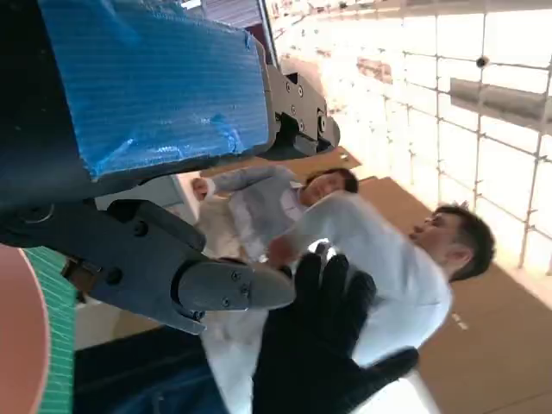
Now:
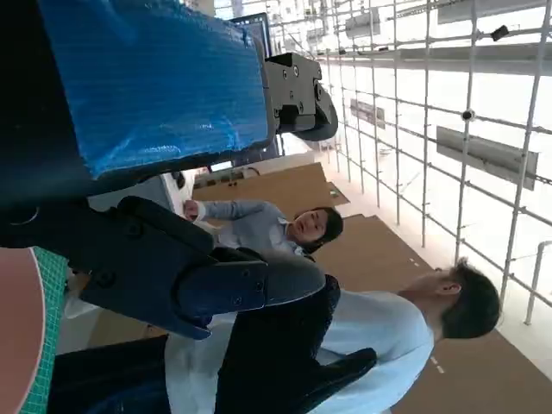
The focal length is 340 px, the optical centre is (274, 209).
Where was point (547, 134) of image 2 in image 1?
out of view
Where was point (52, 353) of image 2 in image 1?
[69, 349]
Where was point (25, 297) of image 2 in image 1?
[23, 301]
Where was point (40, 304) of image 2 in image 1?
[39, 307]
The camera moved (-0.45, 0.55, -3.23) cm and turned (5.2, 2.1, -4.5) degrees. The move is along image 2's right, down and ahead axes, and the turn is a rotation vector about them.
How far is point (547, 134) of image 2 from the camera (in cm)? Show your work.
Match in image 1: out of view, so can't triangulate
Estimated depth ≈ 239.4 cm
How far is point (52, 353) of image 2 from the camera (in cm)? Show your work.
Match in image 1: (69, 349)
Lens distortion: small
Without the rotation = (69, 349) rotated by (-5.2, -2.1, 4.5) degrees = (30, 372)
Parallax in x = 30 - 52 = -22 px
Pixels from centre = 30 - 274 = -244 px
Depth = (focal length × move right - pixels from centre × move ahead) / parallax = (340 × (-0.45) - (-244) × (-3.23)) / (-22) = (-153 - 788.12) / (-22) = -941.12 / (-22) = 42.8 cm
